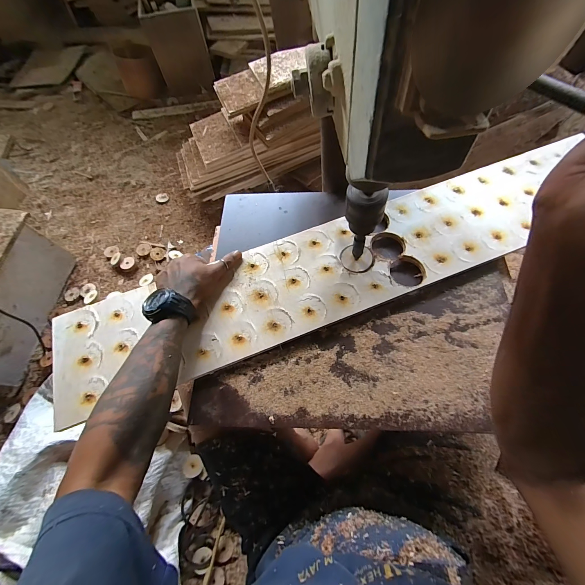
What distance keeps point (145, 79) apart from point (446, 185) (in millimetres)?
1653

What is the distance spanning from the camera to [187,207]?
117.3cm

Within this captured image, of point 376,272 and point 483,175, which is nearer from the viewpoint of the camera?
point 376,272

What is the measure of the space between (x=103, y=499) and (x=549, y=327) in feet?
1.251

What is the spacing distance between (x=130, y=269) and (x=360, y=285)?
924 millimetres

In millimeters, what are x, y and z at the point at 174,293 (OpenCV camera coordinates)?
(-165, 2, 388)

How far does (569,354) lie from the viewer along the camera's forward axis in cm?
19.5

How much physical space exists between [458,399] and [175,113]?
1728mm

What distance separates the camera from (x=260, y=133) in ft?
2.882

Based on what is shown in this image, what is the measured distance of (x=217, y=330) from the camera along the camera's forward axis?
1.413 feet

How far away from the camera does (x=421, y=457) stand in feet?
1.517

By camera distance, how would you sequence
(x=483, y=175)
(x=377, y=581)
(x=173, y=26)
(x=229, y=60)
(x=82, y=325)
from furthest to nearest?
1. (x=229, y=60)
2. (x=173, y=26)
3. (x=483, y=175)
4. (x=82, y=325)
5. (x=377, y=581)

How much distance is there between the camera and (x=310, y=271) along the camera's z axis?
462mm

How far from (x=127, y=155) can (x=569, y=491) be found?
5.614 ft

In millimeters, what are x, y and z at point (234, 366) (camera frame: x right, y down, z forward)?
(-87, 113, 418)

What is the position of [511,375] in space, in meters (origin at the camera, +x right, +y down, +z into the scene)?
(0.195, 0.074, 0.236)

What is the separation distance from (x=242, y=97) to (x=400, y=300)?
0.842 metres

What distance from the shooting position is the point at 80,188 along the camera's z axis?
1.271 m

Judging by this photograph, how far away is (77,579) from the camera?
182 mm

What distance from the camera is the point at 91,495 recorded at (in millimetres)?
232

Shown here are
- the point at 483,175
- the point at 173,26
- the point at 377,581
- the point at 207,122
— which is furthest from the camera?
the point at 173,26

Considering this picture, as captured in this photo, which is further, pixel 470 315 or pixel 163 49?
pixel 163 49

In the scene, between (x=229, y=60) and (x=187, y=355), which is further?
(x=229, y=60)
